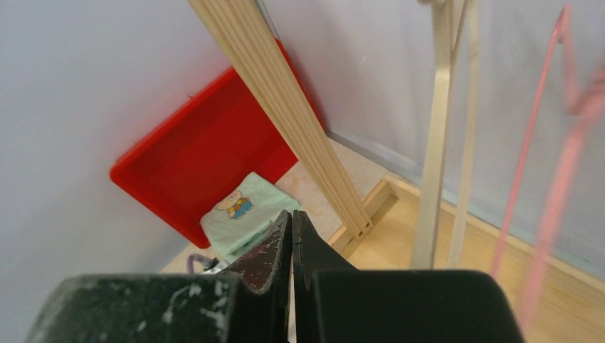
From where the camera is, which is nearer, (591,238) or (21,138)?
(591,238)

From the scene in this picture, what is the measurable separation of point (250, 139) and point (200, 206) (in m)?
0.206

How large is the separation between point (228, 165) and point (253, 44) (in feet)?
1.663

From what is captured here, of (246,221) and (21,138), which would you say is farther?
(246,221)

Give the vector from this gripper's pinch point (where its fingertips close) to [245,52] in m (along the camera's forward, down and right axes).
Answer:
(0.138, -0.133, -0.050)

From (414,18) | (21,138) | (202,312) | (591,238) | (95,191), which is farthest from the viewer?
(95,191)

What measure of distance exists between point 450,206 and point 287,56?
0.468 metres

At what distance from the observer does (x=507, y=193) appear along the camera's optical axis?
52.2 centimetres

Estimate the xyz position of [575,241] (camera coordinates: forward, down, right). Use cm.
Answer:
(48.2, 10.8, 43.1)

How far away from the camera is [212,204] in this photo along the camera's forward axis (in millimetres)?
783

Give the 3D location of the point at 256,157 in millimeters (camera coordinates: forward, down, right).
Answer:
(810, -42, -121)

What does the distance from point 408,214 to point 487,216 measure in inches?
5.49

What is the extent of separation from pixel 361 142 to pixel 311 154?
0.402 meters

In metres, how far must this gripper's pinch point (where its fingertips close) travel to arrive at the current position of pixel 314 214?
0.560

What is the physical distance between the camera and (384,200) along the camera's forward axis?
0.634 metres

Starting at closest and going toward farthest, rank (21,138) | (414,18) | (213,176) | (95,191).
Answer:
(414,18), (21,138), (95,191), (213,176)

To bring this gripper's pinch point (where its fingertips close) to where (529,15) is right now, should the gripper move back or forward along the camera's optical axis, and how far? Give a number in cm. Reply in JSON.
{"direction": "forward", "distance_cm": 16.4}

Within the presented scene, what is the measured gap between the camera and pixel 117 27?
0.529 metres

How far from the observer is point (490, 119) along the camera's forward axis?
0.444 metres

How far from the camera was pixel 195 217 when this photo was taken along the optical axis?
0.749 meters

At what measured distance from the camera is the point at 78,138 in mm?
566

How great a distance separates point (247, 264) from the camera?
0.082 m

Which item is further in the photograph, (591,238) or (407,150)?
(407,150)

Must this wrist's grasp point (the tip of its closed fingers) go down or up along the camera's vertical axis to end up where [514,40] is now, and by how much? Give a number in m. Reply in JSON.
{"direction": "up", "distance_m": 0.170}

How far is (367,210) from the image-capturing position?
1.995ft

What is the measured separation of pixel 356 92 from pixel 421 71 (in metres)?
0.186

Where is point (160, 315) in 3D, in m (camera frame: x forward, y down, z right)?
(0.031, 0.014, -0.014)
